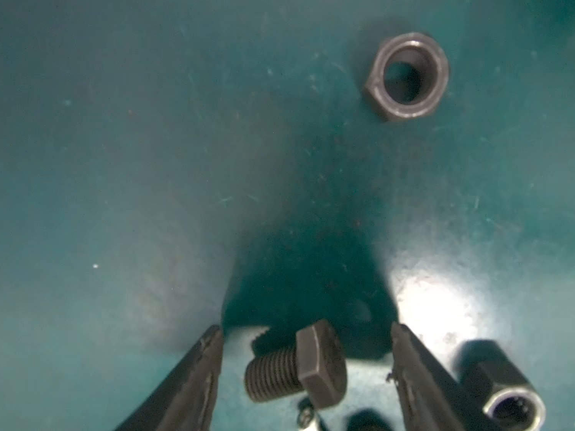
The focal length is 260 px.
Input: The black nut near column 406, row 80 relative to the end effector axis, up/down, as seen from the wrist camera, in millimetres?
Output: 82 mm up.
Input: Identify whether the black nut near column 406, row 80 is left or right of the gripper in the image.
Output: Right.
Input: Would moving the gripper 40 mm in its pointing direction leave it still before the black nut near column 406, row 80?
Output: Nope.
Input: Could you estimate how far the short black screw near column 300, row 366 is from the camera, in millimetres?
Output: Approximately 78 mm.
